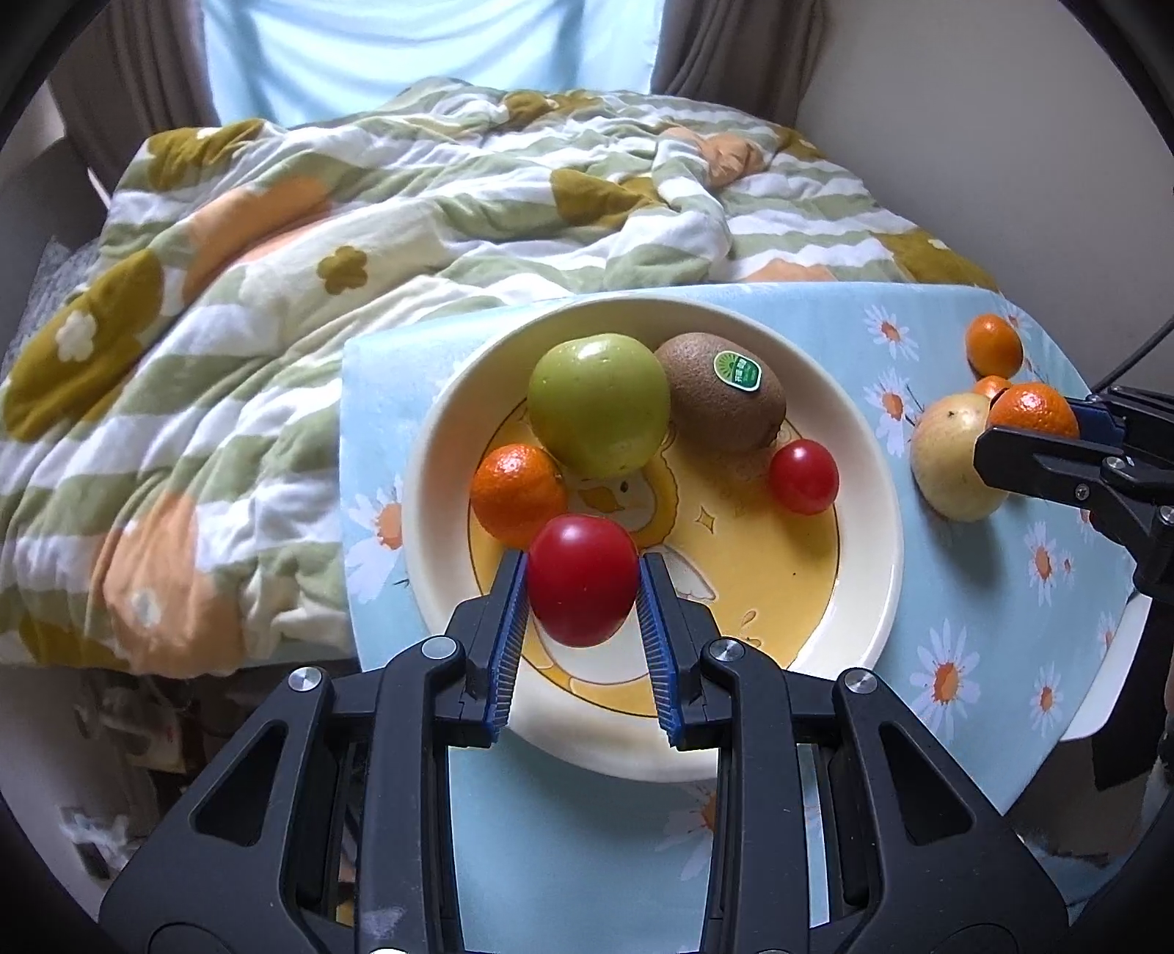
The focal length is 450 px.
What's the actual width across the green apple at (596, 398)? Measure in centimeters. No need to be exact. 5 centimeters
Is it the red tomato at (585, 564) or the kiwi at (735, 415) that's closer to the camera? the red tomato
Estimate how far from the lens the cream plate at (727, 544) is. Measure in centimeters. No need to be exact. 18 centimeters
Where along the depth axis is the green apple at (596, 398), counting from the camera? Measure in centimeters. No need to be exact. 15 centimeters
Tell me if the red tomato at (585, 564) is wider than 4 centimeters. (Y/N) N
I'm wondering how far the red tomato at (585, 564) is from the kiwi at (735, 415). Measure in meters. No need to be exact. 0.10 meters
